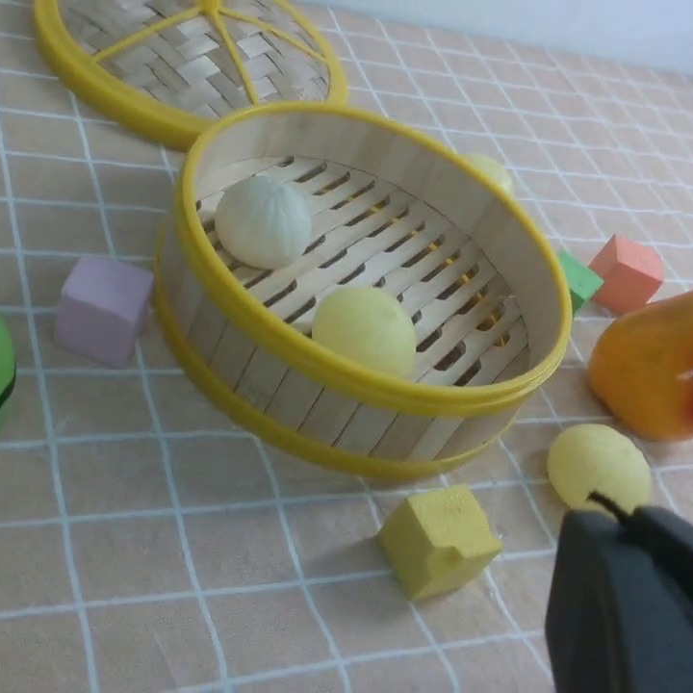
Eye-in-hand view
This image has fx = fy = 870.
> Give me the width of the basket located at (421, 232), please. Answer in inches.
Approx. 7.8 inches.
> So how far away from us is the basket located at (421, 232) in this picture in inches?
Approx. 21.0 inches.
